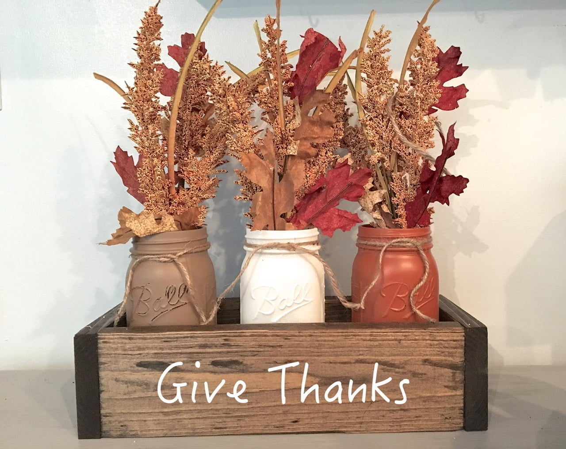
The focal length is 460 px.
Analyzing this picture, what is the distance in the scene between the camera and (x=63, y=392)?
0.64 m

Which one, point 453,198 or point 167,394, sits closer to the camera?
point 167,394

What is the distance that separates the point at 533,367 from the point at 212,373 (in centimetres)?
52

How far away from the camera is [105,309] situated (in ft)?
2.46

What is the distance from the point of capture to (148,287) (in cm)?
52

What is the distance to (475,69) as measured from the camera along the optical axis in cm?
72

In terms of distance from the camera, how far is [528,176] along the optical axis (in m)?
0.73

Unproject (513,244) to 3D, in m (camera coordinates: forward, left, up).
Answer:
(0.74, -0.37, -0.03)

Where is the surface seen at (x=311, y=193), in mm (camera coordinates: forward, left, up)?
(543, -33, 36)

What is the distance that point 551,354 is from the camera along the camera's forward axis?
74 cm

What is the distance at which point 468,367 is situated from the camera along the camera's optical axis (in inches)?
18.9

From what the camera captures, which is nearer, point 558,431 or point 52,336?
point 558,431

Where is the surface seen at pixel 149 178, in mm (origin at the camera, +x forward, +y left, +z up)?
(509, 147, 51)

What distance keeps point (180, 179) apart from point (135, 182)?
0.18 ft

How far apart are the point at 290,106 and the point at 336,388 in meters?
0.31

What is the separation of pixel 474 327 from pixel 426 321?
0.05 m

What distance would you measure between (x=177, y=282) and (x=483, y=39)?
587mm

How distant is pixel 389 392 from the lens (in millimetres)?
484

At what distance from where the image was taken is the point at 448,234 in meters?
0.74

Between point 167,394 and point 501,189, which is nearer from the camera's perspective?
point 167,394

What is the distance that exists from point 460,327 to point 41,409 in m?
0.51
